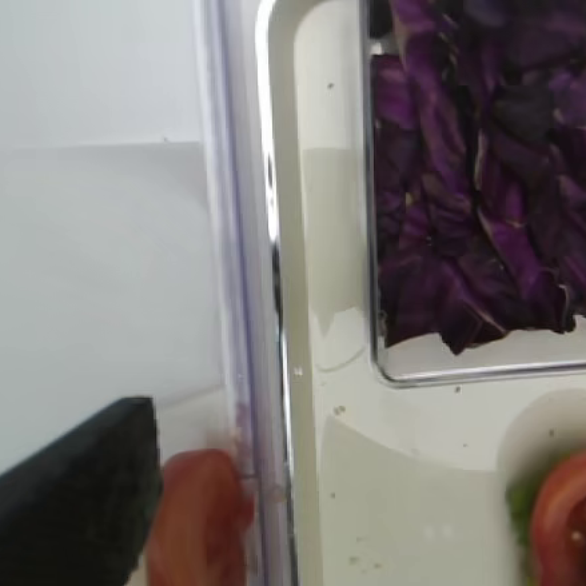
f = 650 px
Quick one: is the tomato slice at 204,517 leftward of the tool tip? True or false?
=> True.
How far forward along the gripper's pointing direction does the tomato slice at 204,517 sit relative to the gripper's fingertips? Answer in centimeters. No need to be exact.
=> I'd say 7 cm.
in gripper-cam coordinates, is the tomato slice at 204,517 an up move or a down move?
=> Down, toward the tomato slice at 204,517.
